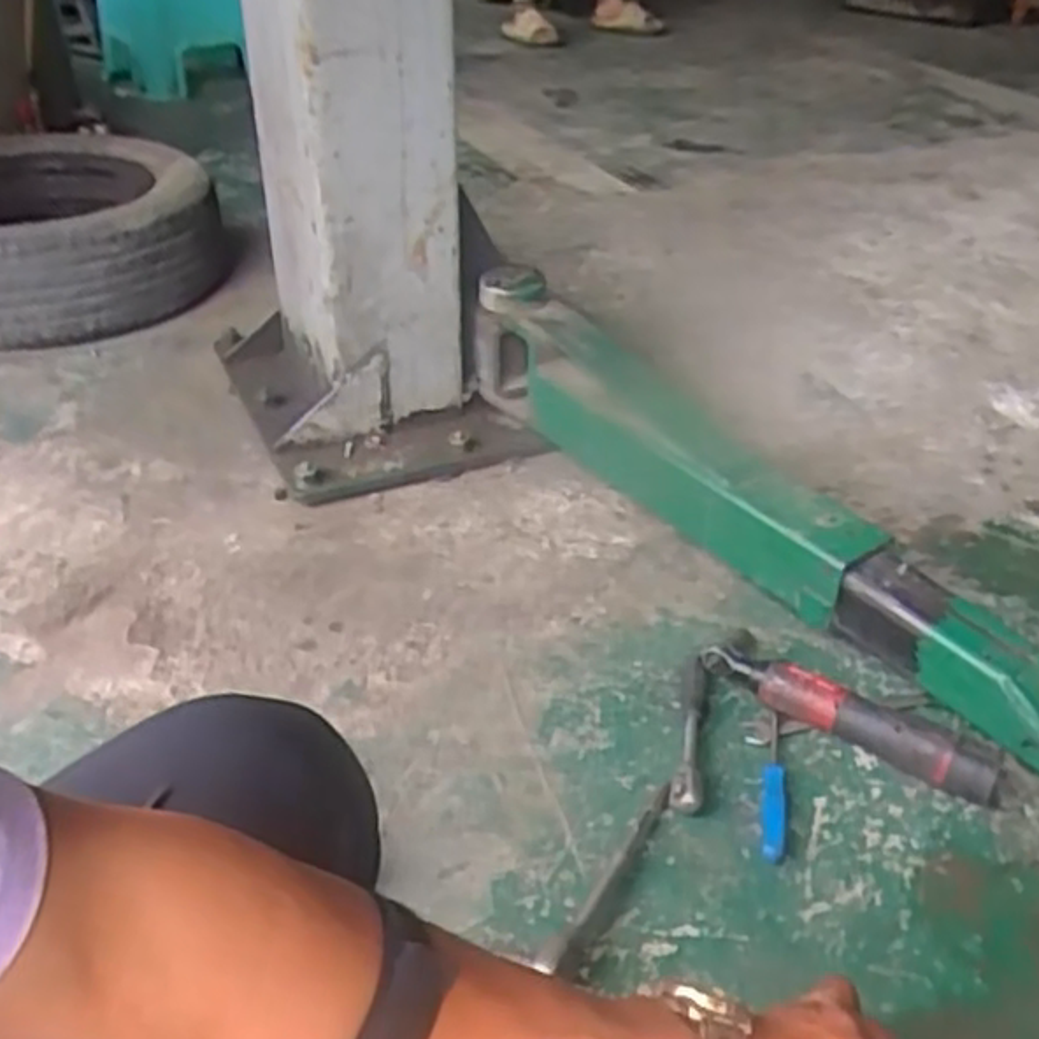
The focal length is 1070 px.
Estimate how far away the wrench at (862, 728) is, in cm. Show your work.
Edge pixels: (705, 657), (1001, 783)
True size across the line of sight ≈ 31.1 cm
Apparent size = √((1001 - 705)² + (783 - 657)²) = 322 px
Distance = focal length · true size / apparent size = 1070 · 31.1 / 322 = 103.3 cm
